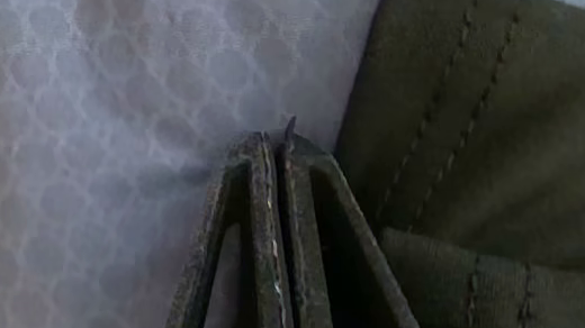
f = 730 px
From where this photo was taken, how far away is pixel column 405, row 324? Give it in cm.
8.8 cm
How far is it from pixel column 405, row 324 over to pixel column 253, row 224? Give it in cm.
2.4 cm
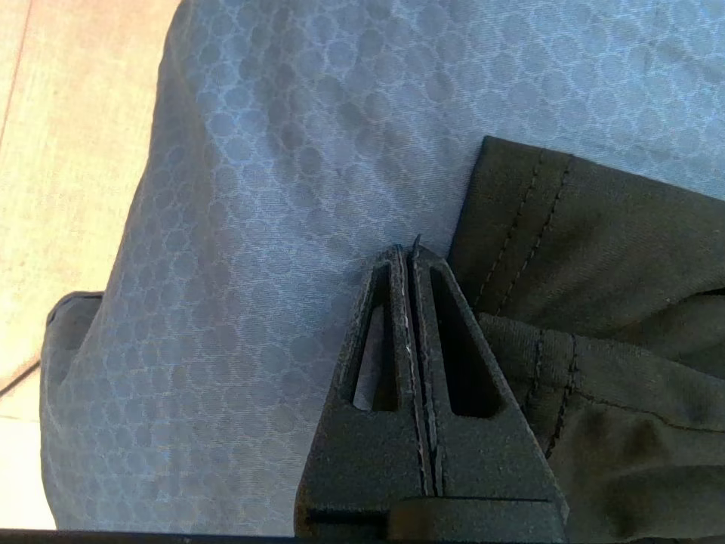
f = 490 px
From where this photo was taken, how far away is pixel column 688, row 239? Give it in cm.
11.5 cm
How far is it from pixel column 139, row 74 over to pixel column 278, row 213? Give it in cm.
63.1 cm
